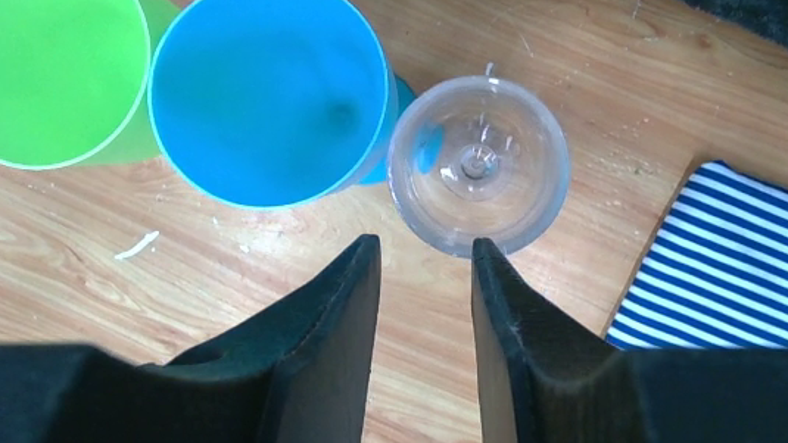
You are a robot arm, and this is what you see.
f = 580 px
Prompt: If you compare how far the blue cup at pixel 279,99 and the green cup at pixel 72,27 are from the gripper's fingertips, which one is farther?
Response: the green cup

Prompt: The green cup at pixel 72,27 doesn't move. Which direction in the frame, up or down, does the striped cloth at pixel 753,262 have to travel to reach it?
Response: up

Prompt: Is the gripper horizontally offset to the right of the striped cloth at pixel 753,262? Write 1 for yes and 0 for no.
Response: 0

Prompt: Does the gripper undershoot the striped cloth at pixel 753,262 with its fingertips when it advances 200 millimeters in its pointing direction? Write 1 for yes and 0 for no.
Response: 0

